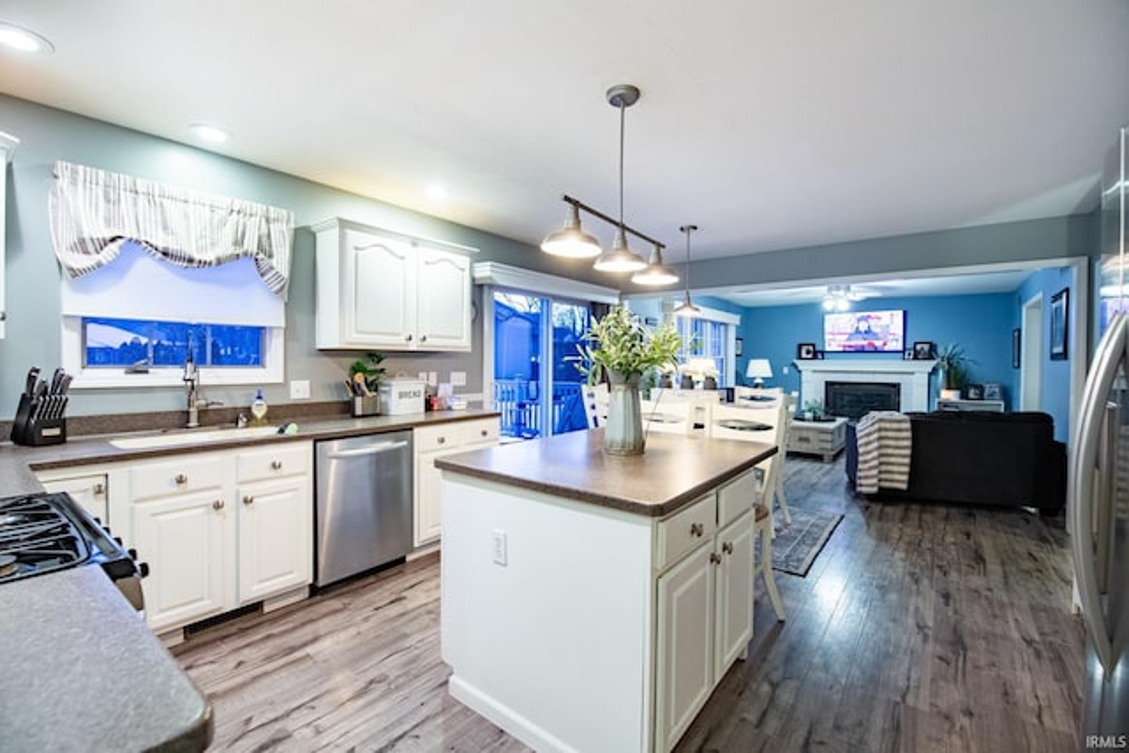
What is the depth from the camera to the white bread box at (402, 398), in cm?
365.2
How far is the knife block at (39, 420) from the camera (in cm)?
226.8
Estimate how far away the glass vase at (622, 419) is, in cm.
228.7
